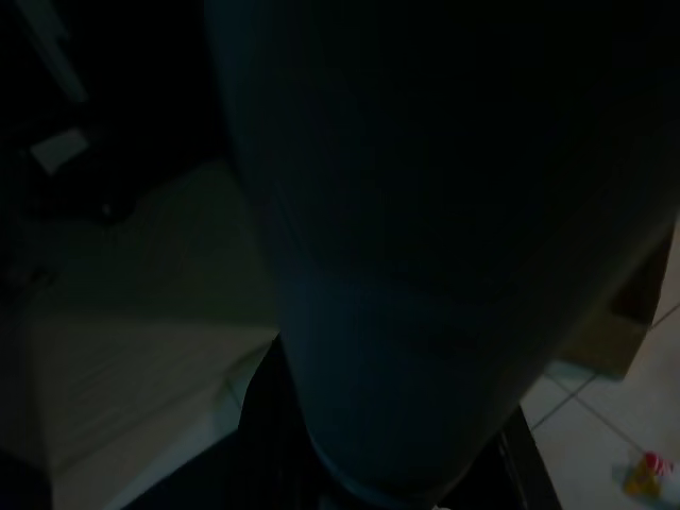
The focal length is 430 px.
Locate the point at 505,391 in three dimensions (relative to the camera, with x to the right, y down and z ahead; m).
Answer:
(0.032, 0.025, 0.079)

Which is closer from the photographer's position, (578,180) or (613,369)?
(578,180)

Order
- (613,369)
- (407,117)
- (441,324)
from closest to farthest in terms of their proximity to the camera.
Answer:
(407,117)
(441,324)
(613,369)

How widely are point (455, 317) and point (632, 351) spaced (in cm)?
88.0

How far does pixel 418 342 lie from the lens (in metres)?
0.081

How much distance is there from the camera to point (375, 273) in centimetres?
9.4

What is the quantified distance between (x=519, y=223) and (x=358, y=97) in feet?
0.131

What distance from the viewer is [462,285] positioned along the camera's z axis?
0.091 meters

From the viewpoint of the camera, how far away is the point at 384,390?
0.077m

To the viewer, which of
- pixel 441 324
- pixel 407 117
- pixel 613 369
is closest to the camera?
pixel 407 117

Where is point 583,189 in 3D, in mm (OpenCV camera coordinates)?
(43, -11, 72)

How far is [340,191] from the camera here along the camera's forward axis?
3.38 inches

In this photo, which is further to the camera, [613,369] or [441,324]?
[613,369]

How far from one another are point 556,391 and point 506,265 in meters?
0.916

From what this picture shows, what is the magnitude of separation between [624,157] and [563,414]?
3.004 ft

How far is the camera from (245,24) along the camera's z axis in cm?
7.2

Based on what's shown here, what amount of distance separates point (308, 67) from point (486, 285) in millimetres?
57

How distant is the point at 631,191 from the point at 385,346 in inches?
2.07

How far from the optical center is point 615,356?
80.9cm

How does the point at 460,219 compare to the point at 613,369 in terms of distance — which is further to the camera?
the point at 613,369

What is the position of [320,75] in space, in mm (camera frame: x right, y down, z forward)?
(-2, -30, 71)

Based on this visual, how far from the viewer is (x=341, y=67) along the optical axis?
6.8 centimetres

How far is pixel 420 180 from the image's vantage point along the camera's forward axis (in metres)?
0.080
